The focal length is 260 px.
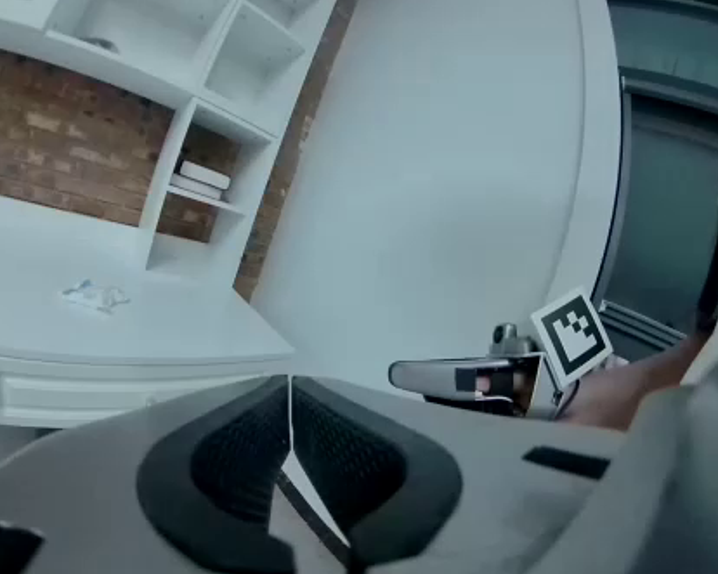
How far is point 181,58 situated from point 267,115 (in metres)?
0.360

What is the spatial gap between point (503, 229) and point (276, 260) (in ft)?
2.960

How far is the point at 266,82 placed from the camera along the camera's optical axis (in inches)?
29.39

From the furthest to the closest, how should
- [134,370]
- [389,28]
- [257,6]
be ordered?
[389,28] → [257,6] → [134,370]

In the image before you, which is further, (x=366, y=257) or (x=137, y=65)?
(x=366, y=257)

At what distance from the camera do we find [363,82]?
3.134 feet

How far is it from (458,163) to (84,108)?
3.974 feet

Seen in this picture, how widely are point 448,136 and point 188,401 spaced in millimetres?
962

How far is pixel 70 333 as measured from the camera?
24.5 centimetres

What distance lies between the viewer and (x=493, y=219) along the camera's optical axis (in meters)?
0.736

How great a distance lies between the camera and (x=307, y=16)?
0.656m

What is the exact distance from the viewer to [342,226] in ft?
3.245

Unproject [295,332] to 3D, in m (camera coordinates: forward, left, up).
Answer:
(1.079, 0.259, -0.194)

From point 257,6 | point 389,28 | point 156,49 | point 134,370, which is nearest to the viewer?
point 134,370

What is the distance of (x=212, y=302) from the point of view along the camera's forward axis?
60.4cm

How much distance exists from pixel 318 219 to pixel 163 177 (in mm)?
634

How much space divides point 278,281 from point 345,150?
0.649 metres

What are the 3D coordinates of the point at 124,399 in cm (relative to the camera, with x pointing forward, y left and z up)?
(30.7, 36.4, -20.4)

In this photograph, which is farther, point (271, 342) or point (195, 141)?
point (195, 141)

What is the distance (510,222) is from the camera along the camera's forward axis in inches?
28.05

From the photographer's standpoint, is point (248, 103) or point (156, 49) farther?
point (248, 103)

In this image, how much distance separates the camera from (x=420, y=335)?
2.733 feet

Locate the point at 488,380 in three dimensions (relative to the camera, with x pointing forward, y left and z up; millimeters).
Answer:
(228, -114, -82)
